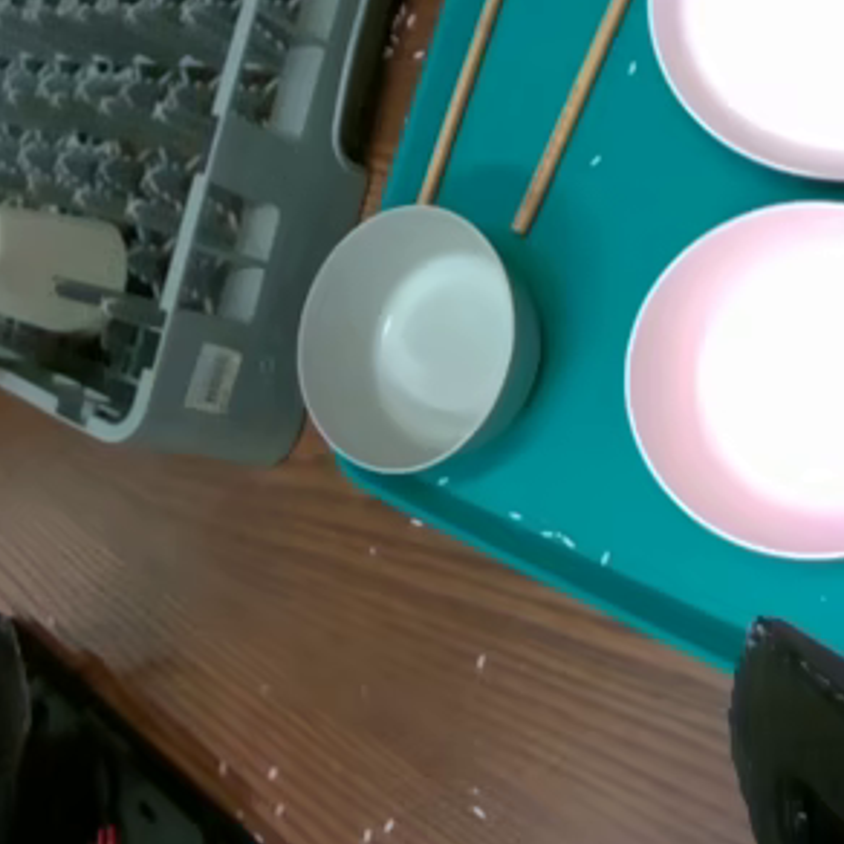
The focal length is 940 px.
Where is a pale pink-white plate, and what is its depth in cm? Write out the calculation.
Pixel: (816, 356)
Edges: (815, 203), (815, 556)
Apparent span = 556 - 203 = 353 px
True span ≈ 11.7 cm
Depth = focal length · true span / apparent span = 940 · 11.7 / 353 = 31.2 cm
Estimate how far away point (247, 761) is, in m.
0.495
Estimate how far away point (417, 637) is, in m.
0.443
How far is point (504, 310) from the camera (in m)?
0.432
